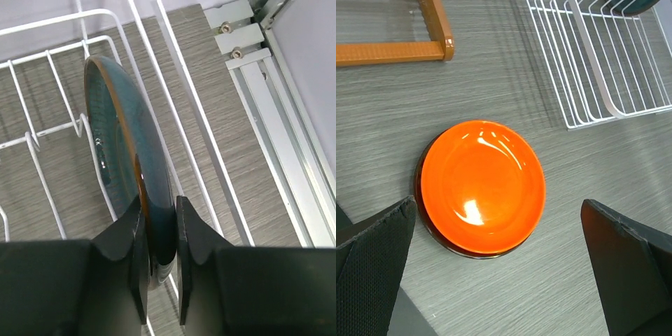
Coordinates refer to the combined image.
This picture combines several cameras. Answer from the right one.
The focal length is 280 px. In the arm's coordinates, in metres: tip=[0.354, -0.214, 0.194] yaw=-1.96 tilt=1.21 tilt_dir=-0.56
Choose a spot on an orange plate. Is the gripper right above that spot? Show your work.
Orange plate: pixel (482, 185)
Where the gripper would land: (441, 226)
Gap right in the picture: about 0.048 m
Gap up in the picture: about 0.051 m
Picture right, in the arm's axes = (cos(yaw), sin(yaw)) = (cos(-1.96), sin(-1.96)) = (-0.379, -0.925)
Picture up, in the arm's axes = (-sin(yaw), cos(yaw)) = (0.925, -0.379)
Move = gap right * picture right + gap up * picture up = 0.048 * (-0.379, -0.925) + 0.051 * (0.925, -0.379) = (0.029, -0.064) m
Target = tip + move = (0.354, -0.214) + (0.029, -0.064) = (0.383, -0.278) m
Distance to move = sqrt(0.029^2 + (-0.064)^2) = 0.070 m
Lined up (within 0.02 m)? 0.070 >= 0.02, so no
